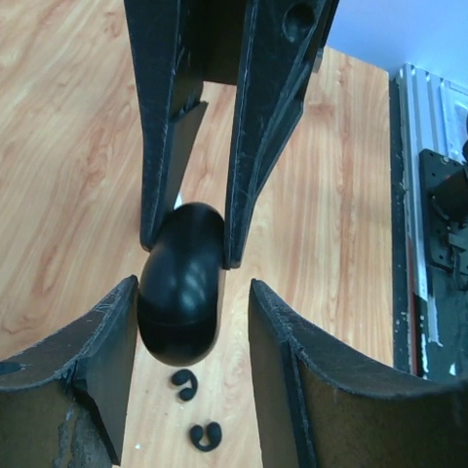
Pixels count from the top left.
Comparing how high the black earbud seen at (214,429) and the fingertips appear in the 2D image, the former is lower.
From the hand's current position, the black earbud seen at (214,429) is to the right.
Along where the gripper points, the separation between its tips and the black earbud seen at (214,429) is 1.6 centimetres.
